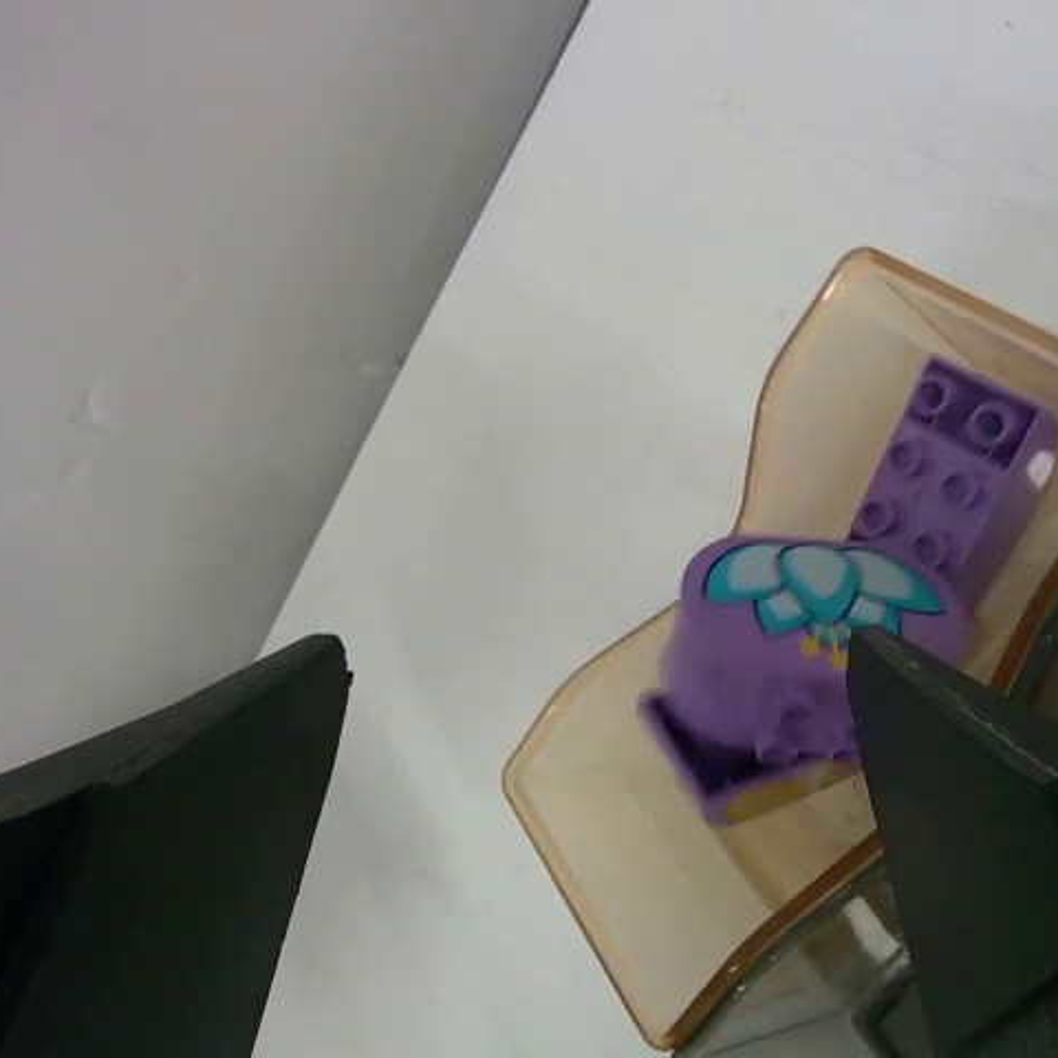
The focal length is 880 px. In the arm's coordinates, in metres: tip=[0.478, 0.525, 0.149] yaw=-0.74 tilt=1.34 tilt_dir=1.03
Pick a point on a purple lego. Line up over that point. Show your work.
Purple lego: pixel (750, 699)
Going straight down, the gripper lands at: (733, 685)
Error right in the picture ≈ 0.002 m
Error up in the picture ≈ -0.002 m
Picture right, in the arm's axes = (cos(yaw), sin(yaw)) = (cos(-0.74), sin(-0.74)) = (0.738, -0.674)
Picture up, in the arm's axes = (-sin(yaw), cos(yaw)) = (0.674, 0.738)
Move = error right × picture right + error up × picture up = 0.002 × (0.738, -0.674) + (-0.002) × (0.674, 0.738) = (0.000, -0.003) m
Target = tip + move = (0.478, 0.525) + (0.000, -0.003) = (0.478, 0.522) m
Distance to move = √(0.000² + (-0.003)²) = 0.003 m
Already lined up (within 0.02 m)? 0.003 < 0.02, so yes
